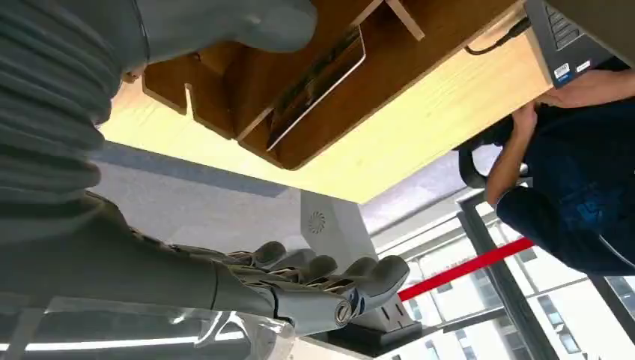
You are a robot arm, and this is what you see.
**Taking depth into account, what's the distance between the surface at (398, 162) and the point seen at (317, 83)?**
41 cm.

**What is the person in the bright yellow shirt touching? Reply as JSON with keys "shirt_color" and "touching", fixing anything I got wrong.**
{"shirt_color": "dark navy, not bright yellow", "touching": "a dark laptop-like device"}

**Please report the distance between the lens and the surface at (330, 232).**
136 cm.

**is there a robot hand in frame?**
Yes, a grey one.

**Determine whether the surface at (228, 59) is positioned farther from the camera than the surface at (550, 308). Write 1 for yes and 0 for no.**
0

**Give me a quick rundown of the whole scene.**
Tilted view of an indoor workspace, with a grey robot hand and wrist along the left and bottom. A light wood table holds a brown slotted holder with a flat, thin-edged item in it, and someone at the right has their hands by a dark electronic device. Large windows and a red diagonal strip show in the background.

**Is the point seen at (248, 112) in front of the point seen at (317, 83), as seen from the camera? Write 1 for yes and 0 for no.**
0

